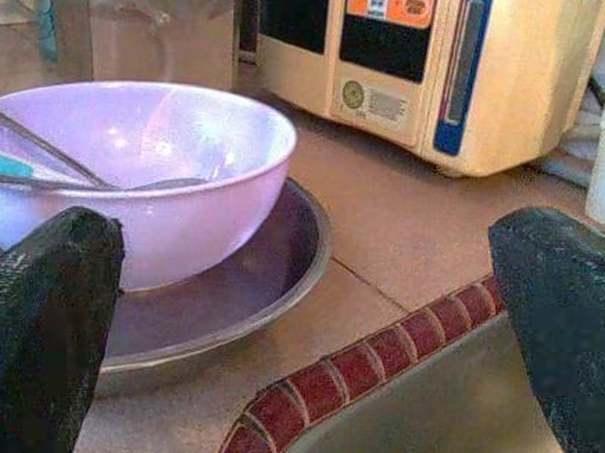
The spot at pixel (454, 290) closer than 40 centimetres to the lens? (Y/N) Y
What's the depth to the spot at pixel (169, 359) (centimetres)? 16.2 centimetres
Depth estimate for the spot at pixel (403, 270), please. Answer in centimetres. 27.7 centimetres
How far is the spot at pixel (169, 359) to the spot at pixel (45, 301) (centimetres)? 9.8 centimetres
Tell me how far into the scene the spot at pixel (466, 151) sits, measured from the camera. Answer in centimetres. 32.7 centimetres
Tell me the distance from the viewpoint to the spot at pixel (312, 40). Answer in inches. 15.4 inches
